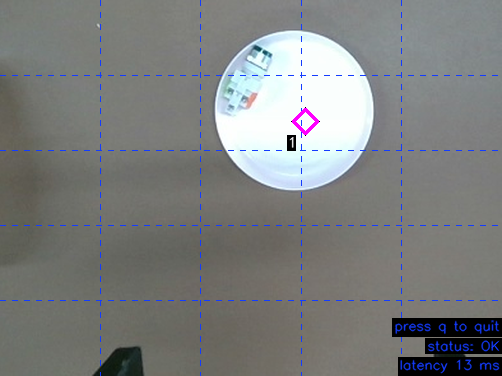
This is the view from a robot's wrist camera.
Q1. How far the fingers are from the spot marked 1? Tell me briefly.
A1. My estimate: 443 millimetres.

